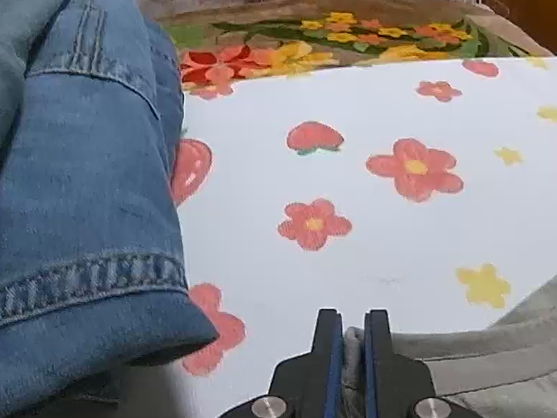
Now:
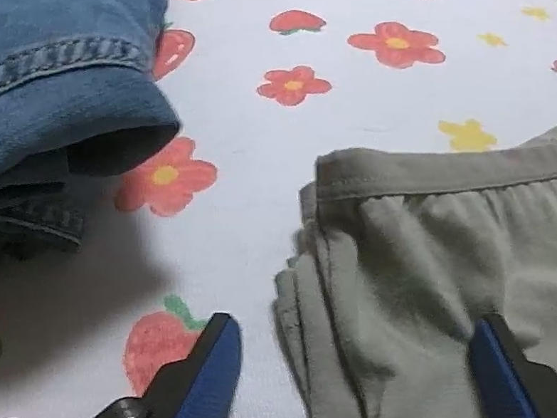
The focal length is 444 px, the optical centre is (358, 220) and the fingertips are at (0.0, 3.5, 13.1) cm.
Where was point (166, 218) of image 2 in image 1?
[199, 378]
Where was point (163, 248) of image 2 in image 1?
[198, 408]
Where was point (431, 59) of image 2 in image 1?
[449, 187]
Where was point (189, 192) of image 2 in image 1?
[219, 350]
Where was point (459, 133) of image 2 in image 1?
[475, 282]
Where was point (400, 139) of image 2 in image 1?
[419, 295]
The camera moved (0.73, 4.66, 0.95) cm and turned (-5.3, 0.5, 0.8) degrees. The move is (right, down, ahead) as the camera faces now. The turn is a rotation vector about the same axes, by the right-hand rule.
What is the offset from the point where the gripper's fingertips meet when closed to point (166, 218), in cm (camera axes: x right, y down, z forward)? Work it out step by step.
Same point in image 1: (199, 378)
Lens distortion: too large to triangulate
Estimated depth ≈ 14.9 cm
Right of the camera ≈ -6.9 cm
Down from the camera ≈ 0.0 cm
Offset = (right, down, depth) - fingertips = (-6.9, 0.0, 14.9) - (0.0, 3.5, 13.1) = (-6.9, -3.5, 1.8) cm
Between the fingers? no
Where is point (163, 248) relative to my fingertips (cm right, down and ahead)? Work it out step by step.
Same point in image 1: (198, 408)
Lens distortion: too large to triangulate
Estimated depth ≈ 14.1 cm
Right of the camera ≈ -6.6 cm
Down from the camera ≈ 1.0 cm
Offset = (right, down, depth) - fingertips = (-6.6, 1.0, 14.1) - (0.0, 3.5, 13.1) = (-6.6, -2.5, 1.0) cm
Between the fingers? no
